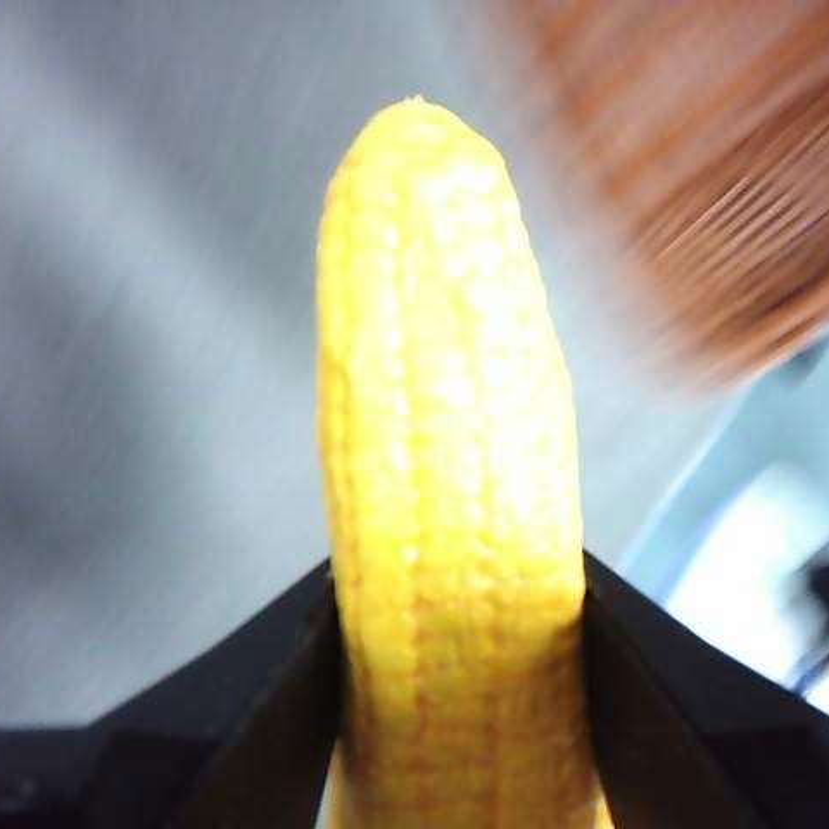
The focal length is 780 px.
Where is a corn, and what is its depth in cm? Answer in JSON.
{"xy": [444, 415], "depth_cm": 10.1}
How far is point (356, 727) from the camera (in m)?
0.11
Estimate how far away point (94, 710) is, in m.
0.26
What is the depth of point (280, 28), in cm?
38.6
